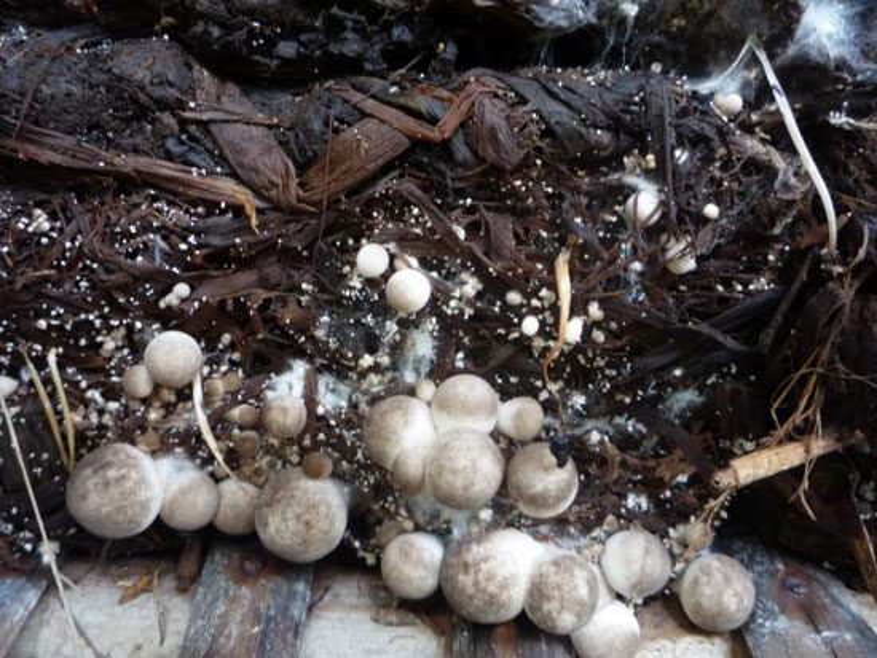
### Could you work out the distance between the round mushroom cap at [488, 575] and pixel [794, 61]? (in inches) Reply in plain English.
I'd say 6.1in.

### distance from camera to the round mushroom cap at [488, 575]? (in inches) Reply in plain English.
11.0in or so.

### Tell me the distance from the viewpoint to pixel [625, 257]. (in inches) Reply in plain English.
Its depth is about 11.5in.

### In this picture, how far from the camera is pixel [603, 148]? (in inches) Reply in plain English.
11.5in from the camera.

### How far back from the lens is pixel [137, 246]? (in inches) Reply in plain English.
11.2in from the camera.

